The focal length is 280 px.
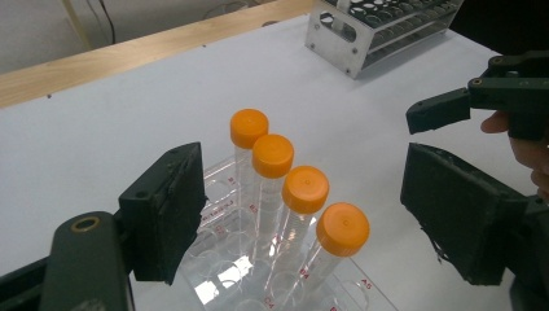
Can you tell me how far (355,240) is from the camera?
113 mm

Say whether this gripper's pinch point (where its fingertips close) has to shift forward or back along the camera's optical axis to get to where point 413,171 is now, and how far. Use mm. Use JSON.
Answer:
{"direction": "back", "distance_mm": 18}

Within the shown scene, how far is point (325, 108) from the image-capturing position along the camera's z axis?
34.0 centimetres

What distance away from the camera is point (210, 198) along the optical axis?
0.176 m

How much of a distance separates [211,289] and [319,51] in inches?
14.02

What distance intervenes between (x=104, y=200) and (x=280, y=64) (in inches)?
10.67

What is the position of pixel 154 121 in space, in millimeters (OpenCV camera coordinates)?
(-129, -36, 304)

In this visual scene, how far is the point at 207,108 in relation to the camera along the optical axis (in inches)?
12.73

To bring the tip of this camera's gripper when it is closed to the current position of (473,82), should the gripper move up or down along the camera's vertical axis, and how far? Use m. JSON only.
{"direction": "up", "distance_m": 0.053}

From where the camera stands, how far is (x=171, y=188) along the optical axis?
0.244 feet

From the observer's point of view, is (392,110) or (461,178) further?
(392,110)

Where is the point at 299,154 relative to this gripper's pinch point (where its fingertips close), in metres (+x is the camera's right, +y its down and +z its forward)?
(0.017, -0.006, 0.180)

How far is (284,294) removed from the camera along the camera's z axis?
14.7 centimetres

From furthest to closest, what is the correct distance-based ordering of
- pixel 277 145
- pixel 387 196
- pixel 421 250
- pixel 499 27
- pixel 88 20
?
pixel 88 20 > pixel 499 27 > pixel 387 196 > pixel 421 250 > pixel 277 145

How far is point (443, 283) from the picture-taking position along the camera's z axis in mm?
223

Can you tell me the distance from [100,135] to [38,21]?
6.454 feet

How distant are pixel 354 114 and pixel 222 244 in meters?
0.240

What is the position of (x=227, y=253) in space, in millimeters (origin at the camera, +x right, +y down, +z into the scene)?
(-26, 55, 157)

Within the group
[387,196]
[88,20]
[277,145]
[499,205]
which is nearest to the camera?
[499,205]

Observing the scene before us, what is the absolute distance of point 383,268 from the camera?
226 millimetres

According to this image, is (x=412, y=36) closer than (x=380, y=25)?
No

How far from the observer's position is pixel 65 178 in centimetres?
25.3

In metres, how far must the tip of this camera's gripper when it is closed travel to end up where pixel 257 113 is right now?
0.053

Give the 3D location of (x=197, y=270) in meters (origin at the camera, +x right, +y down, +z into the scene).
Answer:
(-0.040, 0.062, 0.150)

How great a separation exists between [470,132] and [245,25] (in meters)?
0.381

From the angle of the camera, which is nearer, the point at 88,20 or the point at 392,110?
the point at 392,110

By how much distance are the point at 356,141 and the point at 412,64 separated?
7.91 inches
